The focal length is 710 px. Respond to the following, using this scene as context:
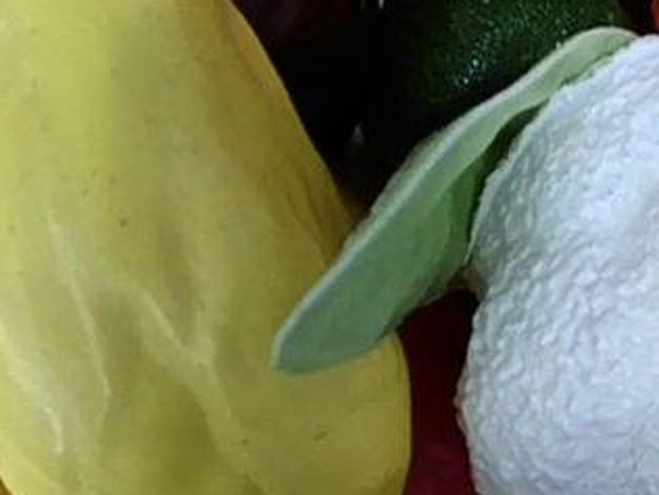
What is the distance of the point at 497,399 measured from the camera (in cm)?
8.2

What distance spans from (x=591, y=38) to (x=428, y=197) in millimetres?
31

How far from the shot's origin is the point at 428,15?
122 millimetres

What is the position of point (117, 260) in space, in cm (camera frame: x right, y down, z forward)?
(-2.3, 0.1, 7.5)

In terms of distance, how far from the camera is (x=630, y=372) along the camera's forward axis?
0.235 feet

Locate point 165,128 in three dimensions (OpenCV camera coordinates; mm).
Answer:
(-18, -13, 76)

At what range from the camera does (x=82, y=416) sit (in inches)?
2.94

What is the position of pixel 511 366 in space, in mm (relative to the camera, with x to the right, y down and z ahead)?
(21, 14, 80)

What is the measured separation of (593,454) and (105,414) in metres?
0.055

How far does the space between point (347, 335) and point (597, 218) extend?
0.032m

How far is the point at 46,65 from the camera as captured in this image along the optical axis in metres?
0.074

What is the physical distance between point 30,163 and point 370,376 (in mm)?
47

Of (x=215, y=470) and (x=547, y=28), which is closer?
(x=215, y=470)

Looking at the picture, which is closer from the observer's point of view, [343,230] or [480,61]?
[343,230]

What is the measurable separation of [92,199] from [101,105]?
0.035 feet

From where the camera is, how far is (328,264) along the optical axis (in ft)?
0.273

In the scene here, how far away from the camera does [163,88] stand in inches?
3.01

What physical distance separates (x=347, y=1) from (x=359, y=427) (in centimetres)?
7.9

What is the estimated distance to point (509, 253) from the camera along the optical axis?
0.087 meters

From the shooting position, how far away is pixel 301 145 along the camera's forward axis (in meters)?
0.089
